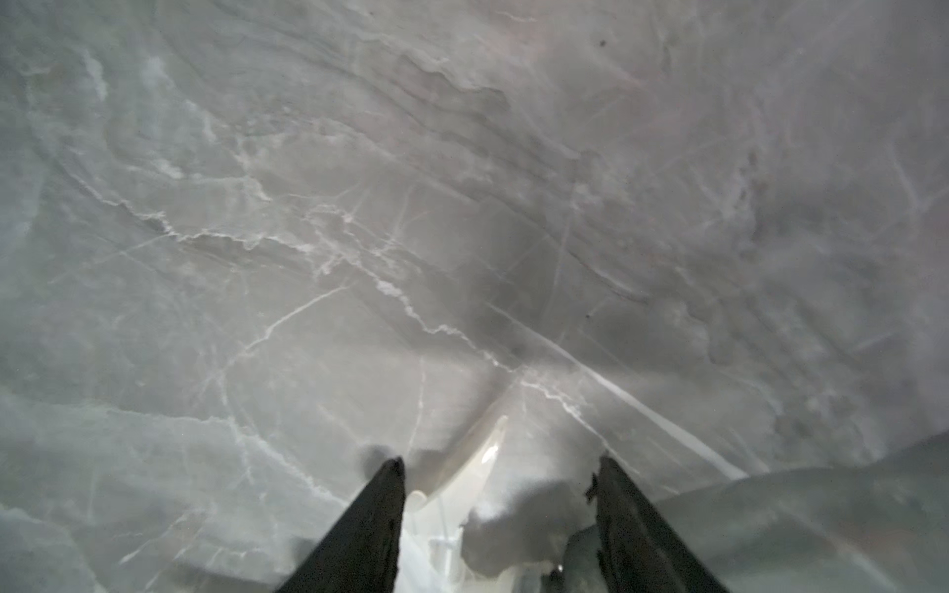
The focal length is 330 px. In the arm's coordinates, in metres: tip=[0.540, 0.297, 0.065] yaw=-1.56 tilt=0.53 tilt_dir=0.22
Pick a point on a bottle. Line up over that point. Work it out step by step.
Bottle: at (795, 513)
Spot straight below the gripper: (503, 427)
Offset right in the image ~ 0.111 m
Offset up in the image ~ -0.026 m
Image right, in the arm's axes = (cos(yaw), sin(yaw)) = (cos(-1.56), sin(-1.56)) = (0.011, -1.000)
Image up, in the arm's axes = (-sin(yaw), cos(yaw)) = (1.000, 0.011)
Move = offset right * image right + offset up * image up = 0.111 * (0.011, -1.000) + (-0.026) * (1.000, 0.011) = (-0.025, -0.111) m
Target = tip + move = (0.540, 0.297) + (-0.025, -0.111) = (0.515, 0.186) m
Length of the move = sqrt((-0.025)**2 + (-0.111)**2) = 0.114 m
Already lined up (within 0.02 m)? 0.114 >= 0.02, so no
